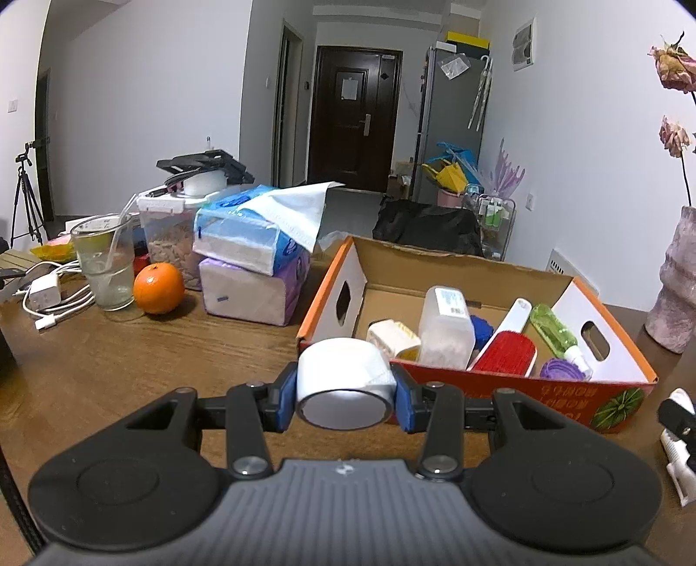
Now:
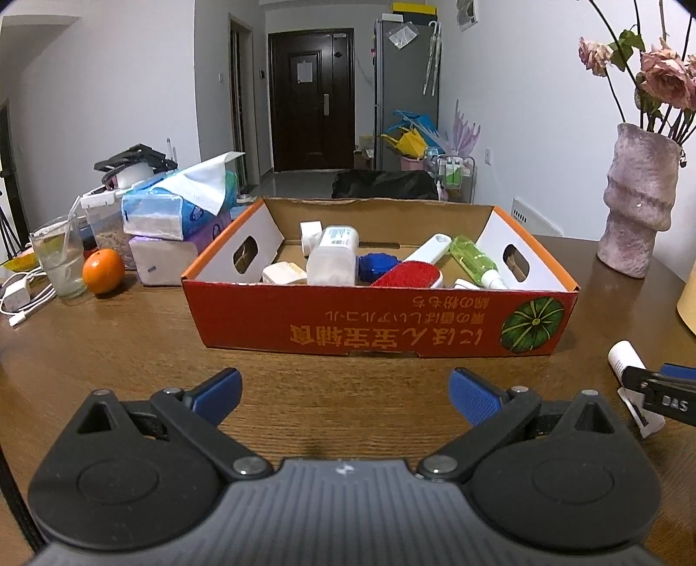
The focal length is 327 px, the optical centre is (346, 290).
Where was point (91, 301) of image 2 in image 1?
[140, 321]
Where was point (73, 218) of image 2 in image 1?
[126, 220]
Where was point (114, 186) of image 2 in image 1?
[178, 190]
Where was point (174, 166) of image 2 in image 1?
[251, 181]
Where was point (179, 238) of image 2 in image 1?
[267, 273]
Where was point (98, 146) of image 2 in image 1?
[136, 133]
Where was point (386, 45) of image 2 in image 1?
[437, 73]
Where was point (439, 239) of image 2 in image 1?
[521, 305]
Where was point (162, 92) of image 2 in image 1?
[208, 89]
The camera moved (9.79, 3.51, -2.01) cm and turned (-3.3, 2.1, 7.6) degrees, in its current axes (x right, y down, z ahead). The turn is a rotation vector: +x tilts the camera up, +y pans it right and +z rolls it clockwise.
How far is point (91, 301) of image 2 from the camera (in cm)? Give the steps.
Same point in image 1: (140, 321)
Lens distortion: too large to triangulate
Depth by eye ≈ 34.6 cm
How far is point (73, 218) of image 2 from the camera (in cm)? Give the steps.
Same point in image 1: (126, 220)
Lens distortion: too large to triangulate
Depth by eye ≈ 34.2 cm
